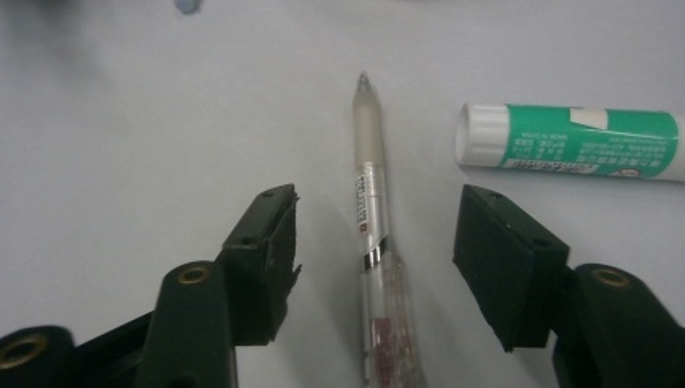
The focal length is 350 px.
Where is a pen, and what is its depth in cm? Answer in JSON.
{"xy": [391, 359], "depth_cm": 11.1}
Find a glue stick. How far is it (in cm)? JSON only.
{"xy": [554, 139], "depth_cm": 12.7}
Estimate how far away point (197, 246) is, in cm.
13.9
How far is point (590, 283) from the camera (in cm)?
6.3
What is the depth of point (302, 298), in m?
0.128
